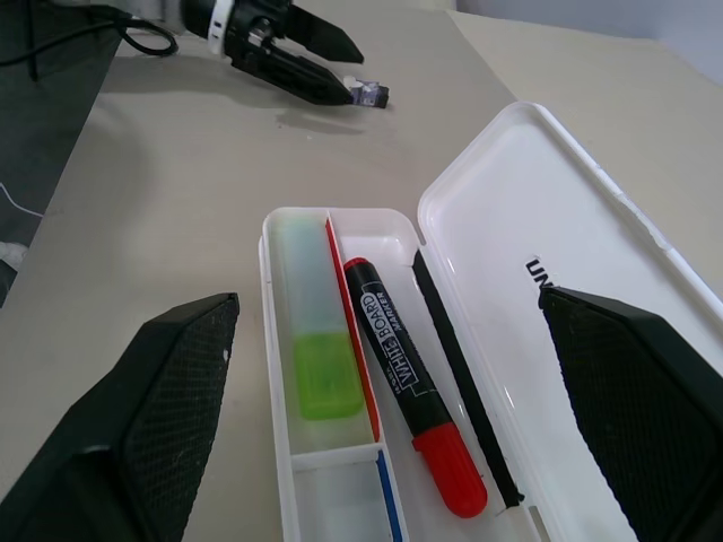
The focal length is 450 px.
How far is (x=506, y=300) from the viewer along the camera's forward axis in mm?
191

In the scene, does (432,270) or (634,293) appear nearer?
(634,293)

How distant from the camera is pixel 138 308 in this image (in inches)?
7.93

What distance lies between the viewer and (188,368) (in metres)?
0.07

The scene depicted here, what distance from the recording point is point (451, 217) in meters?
0.23

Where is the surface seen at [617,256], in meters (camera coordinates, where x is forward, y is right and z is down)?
(0.156, 0.092, -0.005)

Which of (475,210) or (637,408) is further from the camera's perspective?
(475,210)

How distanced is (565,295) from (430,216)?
149 mm

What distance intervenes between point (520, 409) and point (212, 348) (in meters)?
0.13

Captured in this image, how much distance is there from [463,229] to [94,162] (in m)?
0.22

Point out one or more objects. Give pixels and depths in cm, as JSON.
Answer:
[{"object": "pencil case", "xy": [542, 242], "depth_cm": 18.3}, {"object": "red marker", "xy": [407, 378], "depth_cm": 18.2}]

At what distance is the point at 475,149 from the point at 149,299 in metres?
0.17

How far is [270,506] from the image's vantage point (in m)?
0.16

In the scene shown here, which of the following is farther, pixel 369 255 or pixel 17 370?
pixel 369 255

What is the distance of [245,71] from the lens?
329 millimetres

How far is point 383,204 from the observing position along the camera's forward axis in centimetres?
27.8

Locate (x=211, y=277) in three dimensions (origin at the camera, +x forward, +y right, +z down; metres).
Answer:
(0.220, -0.072, 0.004)

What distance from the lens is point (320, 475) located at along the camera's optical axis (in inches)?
6.35
